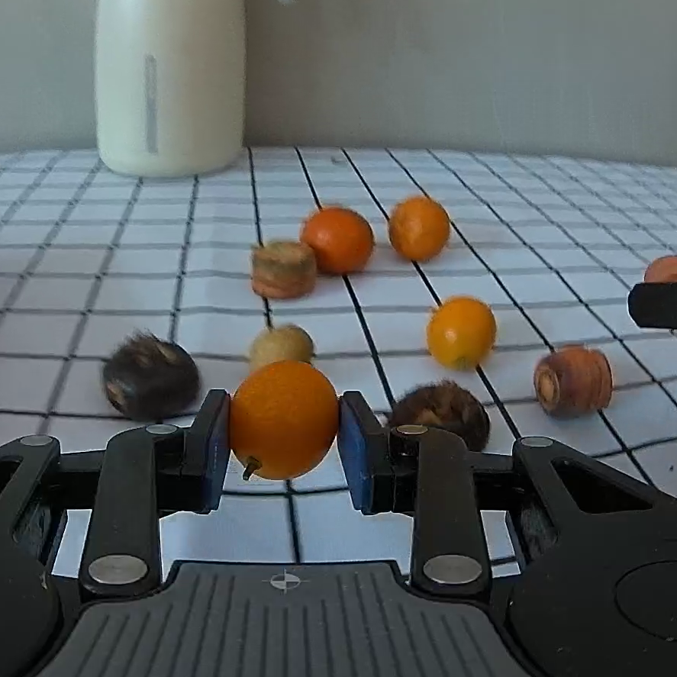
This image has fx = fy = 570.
Say the depth of the cream thermos jug at (169,11). Answer in centimetres.
=> 41.1 cm.
Say the depth of the small brown fruit at (572,382). Answer in centimetres.
=> 20.9 cm.
Say the depth of the small round orange fruit at (420,227). Answer in centimetres.
=> 33.4 cm.
Determine the physical width of the small round orange fruit at (420,227). Answer in centimetres.
=> 3.8 cm.
